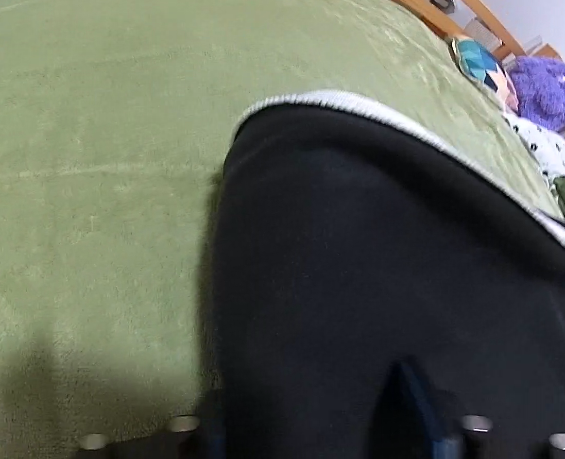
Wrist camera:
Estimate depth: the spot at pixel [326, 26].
39.1 cm

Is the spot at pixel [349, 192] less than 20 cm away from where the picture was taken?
Yes

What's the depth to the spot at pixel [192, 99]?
18.6 cm

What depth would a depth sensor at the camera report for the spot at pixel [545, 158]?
74.0 cm

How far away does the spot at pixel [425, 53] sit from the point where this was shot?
63.4 cm

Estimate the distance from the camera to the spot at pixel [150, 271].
12.1 cm

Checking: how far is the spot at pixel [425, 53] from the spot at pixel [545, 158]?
53.4 cm

